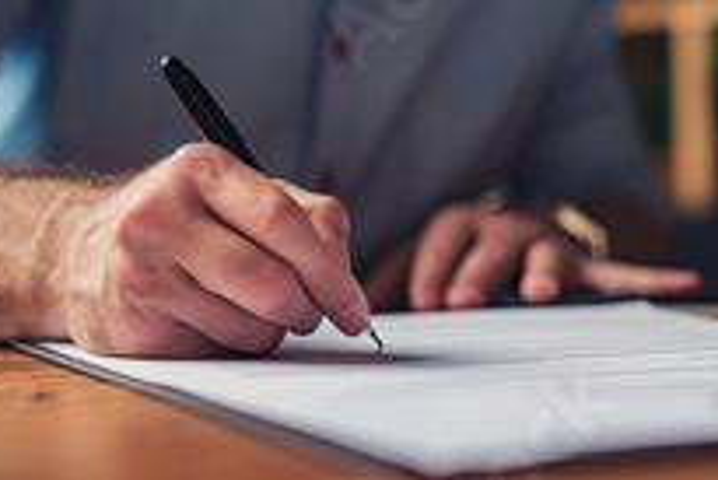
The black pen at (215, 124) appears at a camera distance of 707 mm.
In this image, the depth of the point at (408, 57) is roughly 1277 mm.
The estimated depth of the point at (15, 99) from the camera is 1083 mm.
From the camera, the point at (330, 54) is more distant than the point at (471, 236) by 164 mm.
